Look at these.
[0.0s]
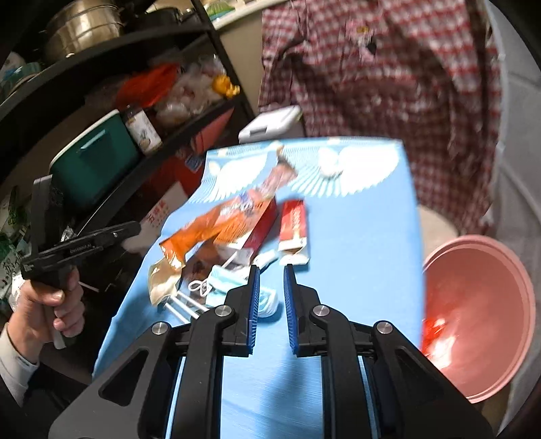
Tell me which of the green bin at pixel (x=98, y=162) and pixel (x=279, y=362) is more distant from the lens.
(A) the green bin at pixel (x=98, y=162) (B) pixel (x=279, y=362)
(A) the green bin at pixel (x=98, y=162)
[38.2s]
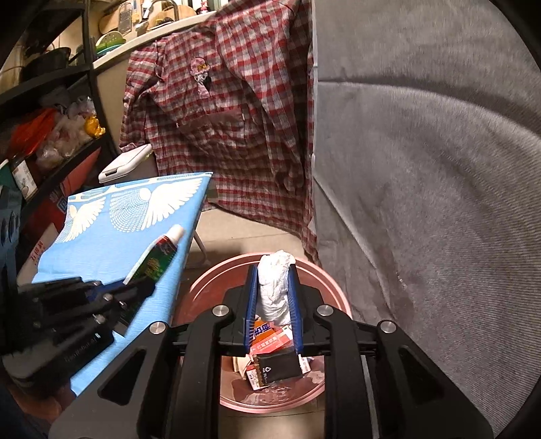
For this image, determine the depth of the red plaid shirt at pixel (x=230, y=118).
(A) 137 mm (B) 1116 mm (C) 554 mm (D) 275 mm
(C) 554 mm
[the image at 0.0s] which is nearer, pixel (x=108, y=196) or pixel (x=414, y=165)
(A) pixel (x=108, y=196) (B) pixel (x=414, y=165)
(A) pixel (x=108, y=196)
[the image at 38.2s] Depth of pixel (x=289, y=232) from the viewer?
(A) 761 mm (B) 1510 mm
(A) 761 mm
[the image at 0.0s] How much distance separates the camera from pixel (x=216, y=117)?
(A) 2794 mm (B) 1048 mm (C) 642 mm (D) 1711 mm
(C) 642 mm
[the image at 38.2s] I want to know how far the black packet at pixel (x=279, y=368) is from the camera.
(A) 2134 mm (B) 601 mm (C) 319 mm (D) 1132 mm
(C) 319 mm
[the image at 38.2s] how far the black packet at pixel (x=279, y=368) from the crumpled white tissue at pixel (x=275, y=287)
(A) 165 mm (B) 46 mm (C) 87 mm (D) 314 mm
(D) 314 mm
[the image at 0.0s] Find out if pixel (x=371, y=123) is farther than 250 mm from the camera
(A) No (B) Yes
(B) Yes
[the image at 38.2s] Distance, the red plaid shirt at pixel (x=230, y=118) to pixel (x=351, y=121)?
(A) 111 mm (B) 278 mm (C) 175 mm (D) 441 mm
(D) 441 mm
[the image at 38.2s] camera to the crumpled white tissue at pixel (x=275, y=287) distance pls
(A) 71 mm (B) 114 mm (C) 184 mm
(B) 114 mm
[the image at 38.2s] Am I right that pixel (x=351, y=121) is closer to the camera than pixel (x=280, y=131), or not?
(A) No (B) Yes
(B) Yes
